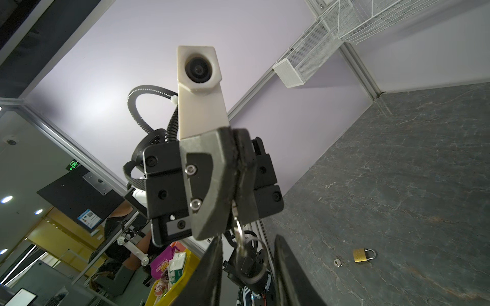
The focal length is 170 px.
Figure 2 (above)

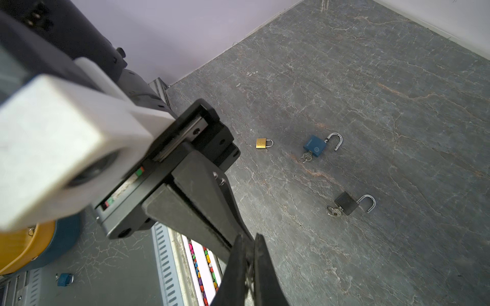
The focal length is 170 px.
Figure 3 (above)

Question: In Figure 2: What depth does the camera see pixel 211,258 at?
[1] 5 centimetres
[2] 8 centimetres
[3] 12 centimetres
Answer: [2] 8 centimetres

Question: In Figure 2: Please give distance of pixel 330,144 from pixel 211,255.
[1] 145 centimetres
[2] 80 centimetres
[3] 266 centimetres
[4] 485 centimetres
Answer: [2] 80 centimetres

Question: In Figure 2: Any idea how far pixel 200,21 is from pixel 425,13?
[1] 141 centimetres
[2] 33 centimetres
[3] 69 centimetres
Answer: [3] 69 centimetres

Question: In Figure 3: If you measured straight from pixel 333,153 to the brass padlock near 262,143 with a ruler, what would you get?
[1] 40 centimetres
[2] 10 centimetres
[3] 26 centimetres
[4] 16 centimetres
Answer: [4] 16 centimetres

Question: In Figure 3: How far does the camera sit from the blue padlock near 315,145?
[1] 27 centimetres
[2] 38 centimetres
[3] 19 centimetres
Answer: [2] 38 centimetres

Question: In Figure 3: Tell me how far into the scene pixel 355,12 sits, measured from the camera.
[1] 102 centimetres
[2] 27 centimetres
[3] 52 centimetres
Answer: [3] 52 centimetres

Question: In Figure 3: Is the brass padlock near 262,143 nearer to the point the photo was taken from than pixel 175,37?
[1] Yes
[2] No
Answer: [1] Yes

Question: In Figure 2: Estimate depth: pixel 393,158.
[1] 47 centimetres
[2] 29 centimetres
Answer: [1] 47 centimetres

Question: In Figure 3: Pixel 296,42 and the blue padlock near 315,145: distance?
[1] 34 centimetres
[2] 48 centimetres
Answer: [1] 34 centimetres

